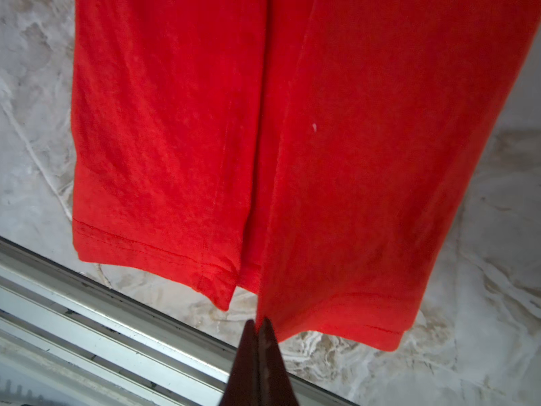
- Is the point at (42,257) farther from the camera than the point at (414,104), or is it the other way around?
= point at (42,257)
- How far from the camera would you say the point at (272,22) is (cm)? Digits only.
= 12.4
- Need depth of the point at (7,153) from the camera. In cm, please. Digits only.
= 15.4
